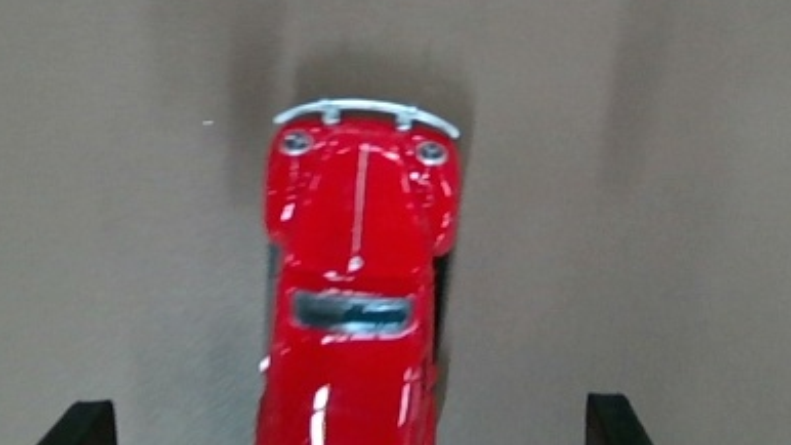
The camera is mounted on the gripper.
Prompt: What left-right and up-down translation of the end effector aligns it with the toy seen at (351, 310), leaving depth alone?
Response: That's 2 mm left and 17 mm up.

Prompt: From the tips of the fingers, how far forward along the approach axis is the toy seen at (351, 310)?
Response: Around 14 mm forward.

